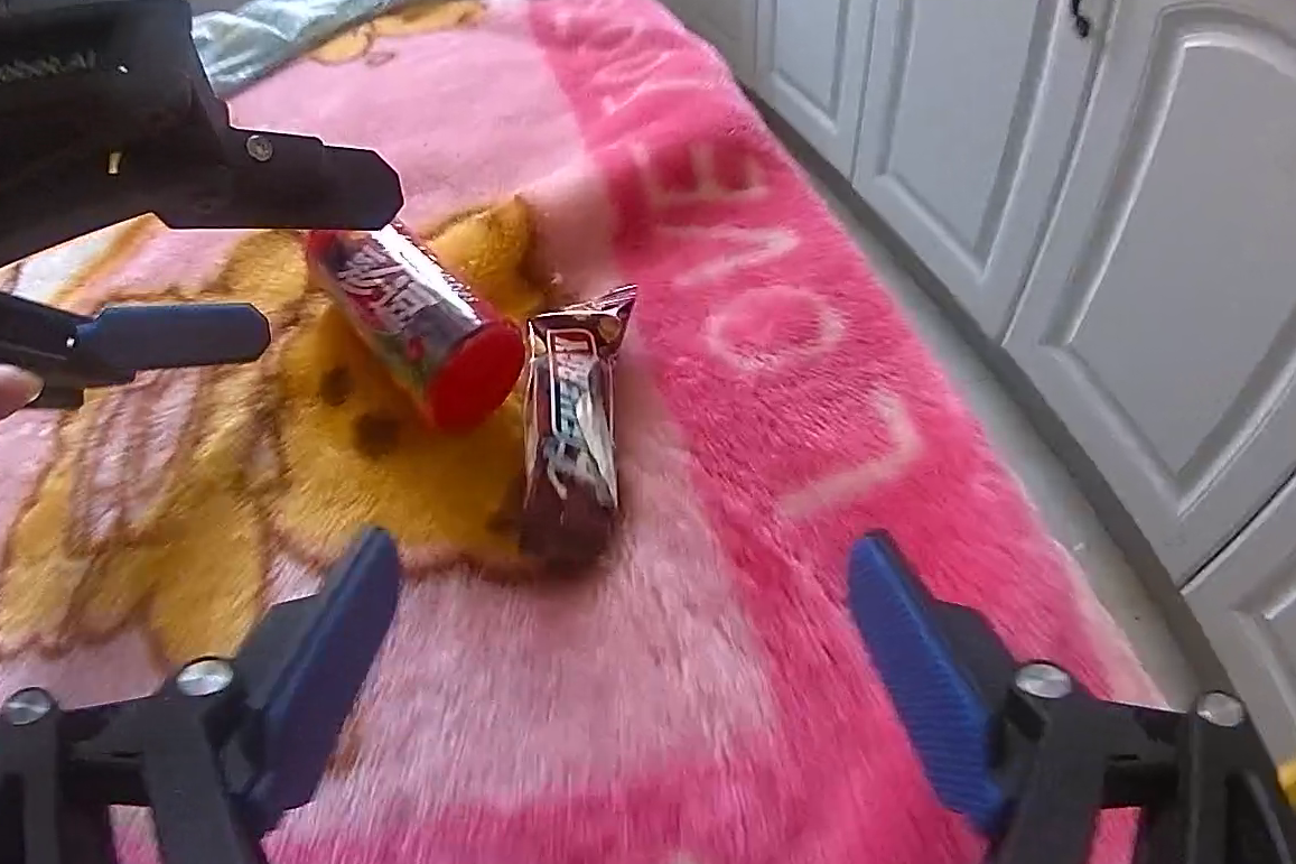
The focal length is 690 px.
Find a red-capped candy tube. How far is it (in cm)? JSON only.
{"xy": [418, 342], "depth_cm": 16.9}
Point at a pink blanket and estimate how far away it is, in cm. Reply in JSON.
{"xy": [743, 633], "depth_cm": 13.9}
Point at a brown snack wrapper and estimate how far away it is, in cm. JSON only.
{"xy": [569, 433], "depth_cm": 16.7}
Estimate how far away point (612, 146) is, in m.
0.251
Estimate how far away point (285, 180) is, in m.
0.115
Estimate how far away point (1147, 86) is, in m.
0.465
